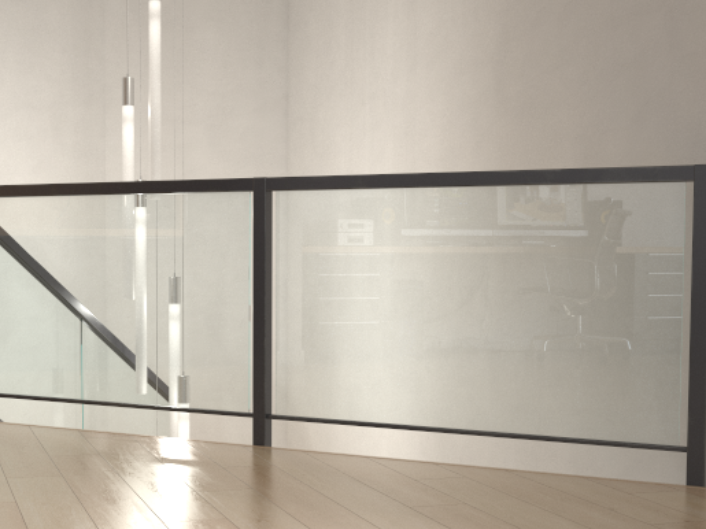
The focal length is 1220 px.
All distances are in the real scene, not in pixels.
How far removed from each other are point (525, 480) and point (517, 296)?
2.03 feet

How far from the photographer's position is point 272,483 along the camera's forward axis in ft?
12.5

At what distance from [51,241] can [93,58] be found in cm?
299

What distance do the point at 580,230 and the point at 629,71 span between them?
724mm

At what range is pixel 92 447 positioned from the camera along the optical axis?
4.42 m

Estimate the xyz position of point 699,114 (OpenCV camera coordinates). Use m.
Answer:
(1.11, -0.48, 4.05)

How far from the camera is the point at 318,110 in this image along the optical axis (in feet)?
24.9

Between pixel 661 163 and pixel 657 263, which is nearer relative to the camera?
pixel 657 263

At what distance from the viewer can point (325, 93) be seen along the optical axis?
746 cm

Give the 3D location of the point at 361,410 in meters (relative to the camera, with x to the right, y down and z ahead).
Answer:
(0.03, 0.53, 4.37)

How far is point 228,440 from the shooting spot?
807 cm

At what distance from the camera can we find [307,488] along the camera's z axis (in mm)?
3727

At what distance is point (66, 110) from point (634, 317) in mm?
4469

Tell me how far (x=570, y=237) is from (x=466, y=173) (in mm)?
414

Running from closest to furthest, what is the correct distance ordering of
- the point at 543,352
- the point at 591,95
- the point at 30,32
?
the point at 543,352, the point at 591,95, the point at 30,32

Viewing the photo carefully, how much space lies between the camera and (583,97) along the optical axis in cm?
471

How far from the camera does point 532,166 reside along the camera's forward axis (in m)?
5.07

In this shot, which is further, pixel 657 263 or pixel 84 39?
pixel 84 39

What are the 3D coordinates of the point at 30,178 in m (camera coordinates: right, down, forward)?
(-1.90, -0.51, 7.08)

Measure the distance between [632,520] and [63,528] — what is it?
1546 millimetres

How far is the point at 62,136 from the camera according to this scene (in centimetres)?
735

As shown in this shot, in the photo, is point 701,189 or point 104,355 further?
point 104,355

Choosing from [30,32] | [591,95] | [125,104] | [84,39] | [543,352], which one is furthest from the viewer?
[84,39]
